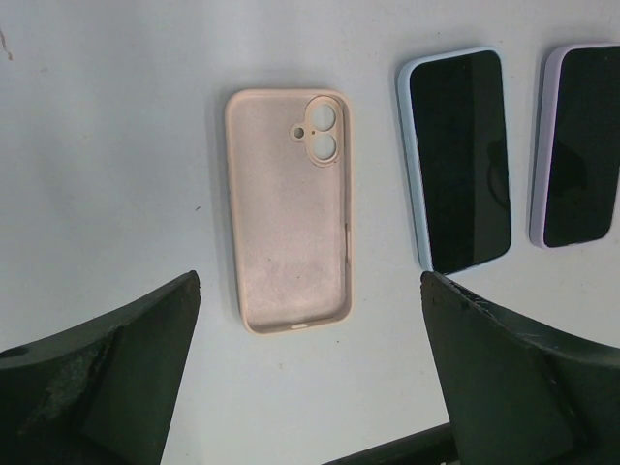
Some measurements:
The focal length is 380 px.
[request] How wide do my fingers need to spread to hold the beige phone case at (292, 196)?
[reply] About 7.7 cm.
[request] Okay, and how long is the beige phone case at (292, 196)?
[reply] That's around 15.5 cm.
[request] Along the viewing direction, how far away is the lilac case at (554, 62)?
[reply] Around 26.5 cm.
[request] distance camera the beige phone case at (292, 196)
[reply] 24.1 cm or so.
